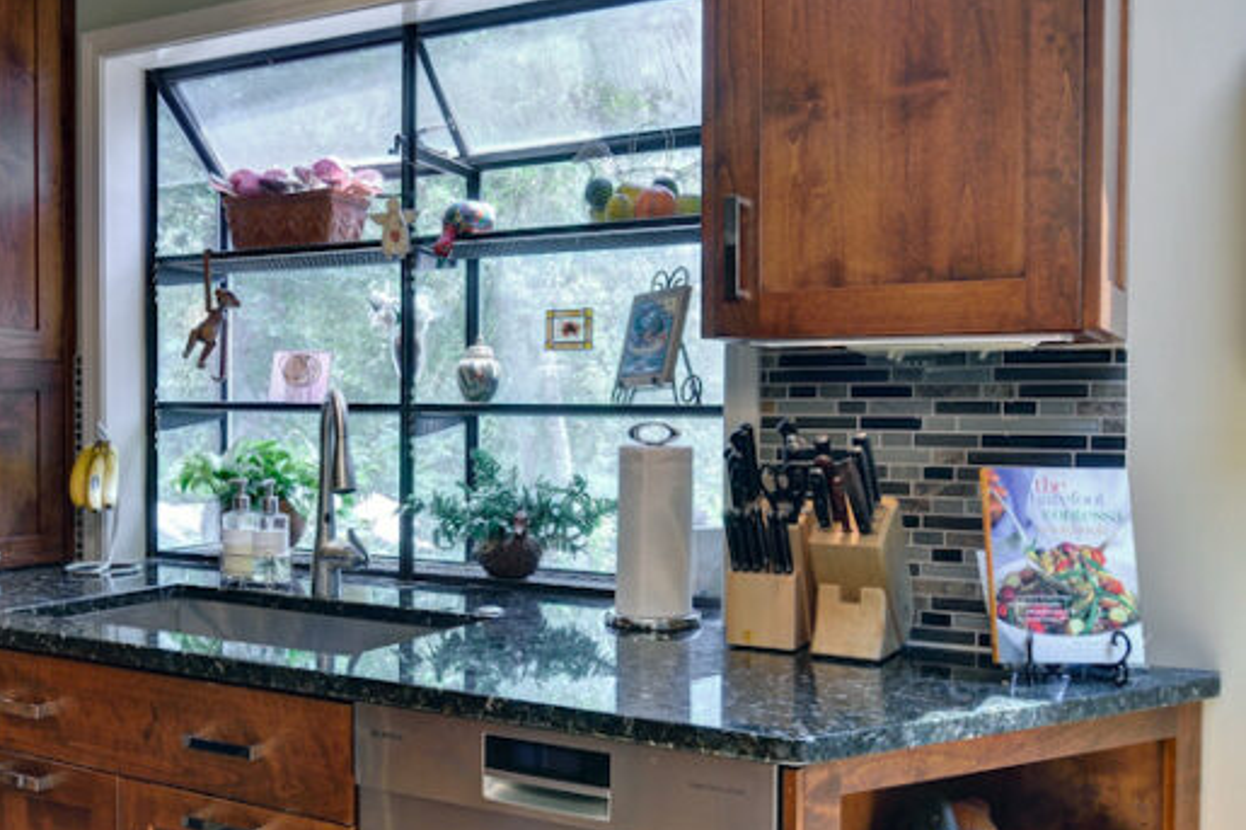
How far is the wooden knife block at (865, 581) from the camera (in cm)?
205.1
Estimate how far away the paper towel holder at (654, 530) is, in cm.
229.1
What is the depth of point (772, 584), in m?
2.11
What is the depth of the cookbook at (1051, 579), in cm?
193.7
